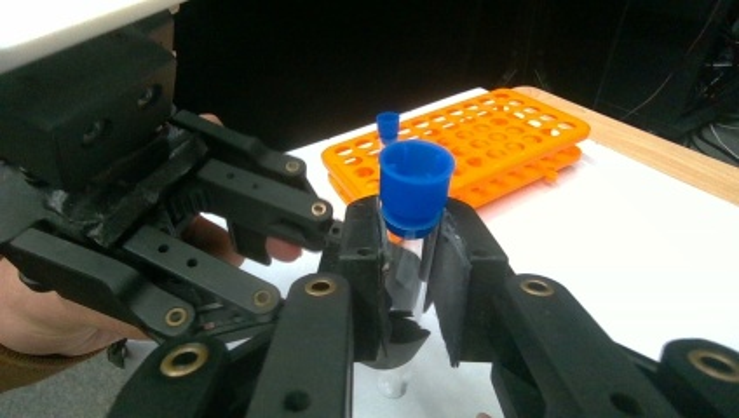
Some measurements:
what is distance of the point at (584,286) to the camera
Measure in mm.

That's 281 mm.

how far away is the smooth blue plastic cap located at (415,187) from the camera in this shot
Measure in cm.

Approximately 6.9 cm.

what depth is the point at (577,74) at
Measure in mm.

1372 mm.

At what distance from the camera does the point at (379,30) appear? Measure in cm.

The depth is 111.6 cm.

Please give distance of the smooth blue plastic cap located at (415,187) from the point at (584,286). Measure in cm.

26.9 cm or so.

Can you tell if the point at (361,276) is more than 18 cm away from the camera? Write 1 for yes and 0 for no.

0

